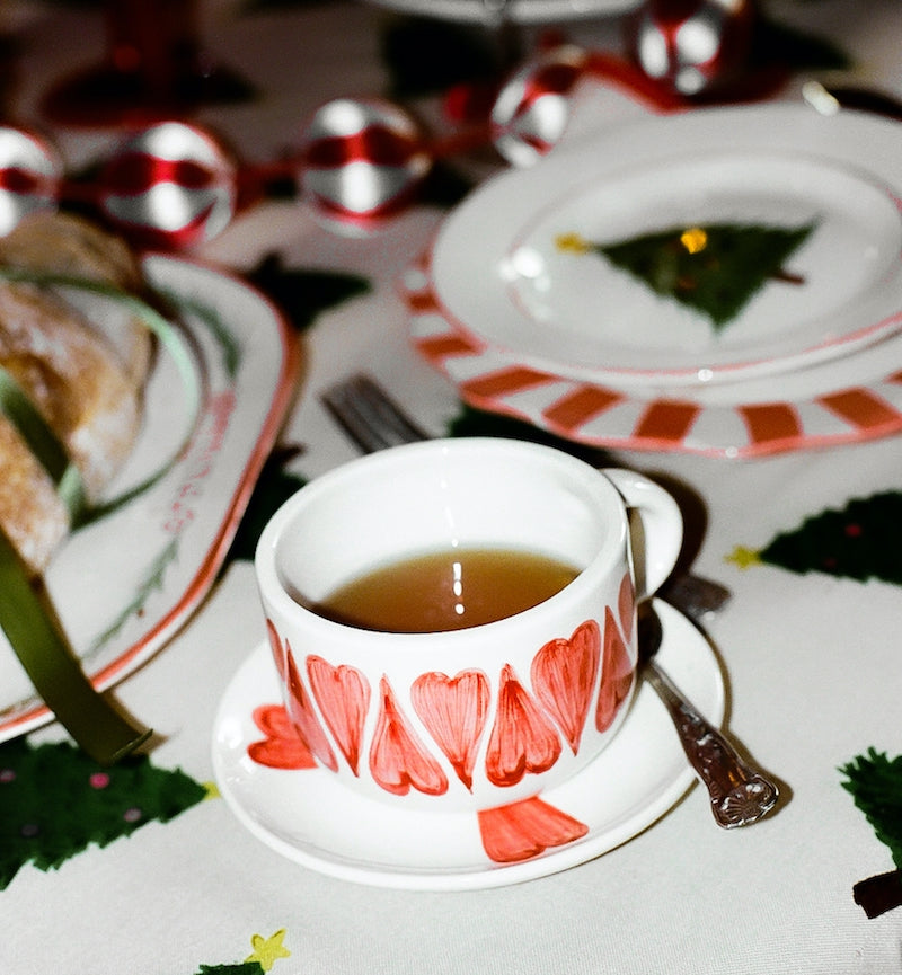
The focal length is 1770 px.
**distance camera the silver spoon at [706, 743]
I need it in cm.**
49.6 centimetres.

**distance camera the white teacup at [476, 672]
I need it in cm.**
47.1 centimetres.

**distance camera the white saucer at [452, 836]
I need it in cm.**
49.3 centimetres.

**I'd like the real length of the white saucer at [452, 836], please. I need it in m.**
0.141 metres.

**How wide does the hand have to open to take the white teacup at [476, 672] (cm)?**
10.4 centimetres.

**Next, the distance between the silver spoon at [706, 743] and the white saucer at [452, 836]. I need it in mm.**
76 millimetres.

